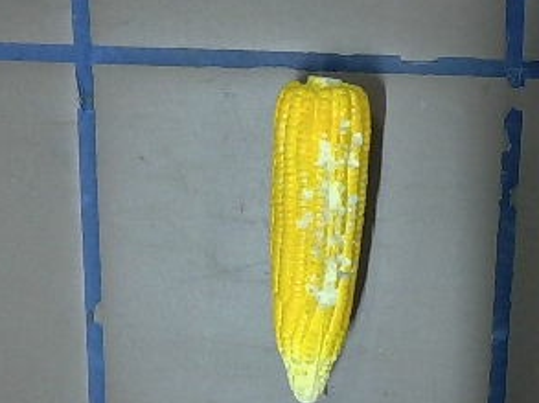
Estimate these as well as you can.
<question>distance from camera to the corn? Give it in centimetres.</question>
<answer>43.1</answer>
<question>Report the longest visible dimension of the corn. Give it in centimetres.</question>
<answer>18.2</answer>
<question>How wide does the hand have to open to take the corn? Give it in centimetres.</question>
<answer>4.6</answer>
